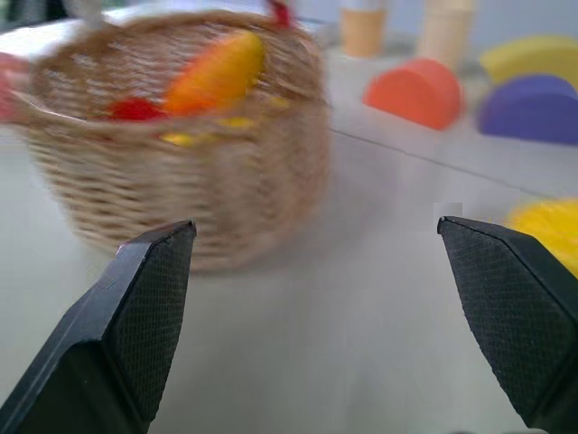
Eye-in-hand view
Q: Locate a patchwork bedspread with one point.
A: not in the image
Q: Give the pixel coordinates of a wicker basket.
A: <181, 181>
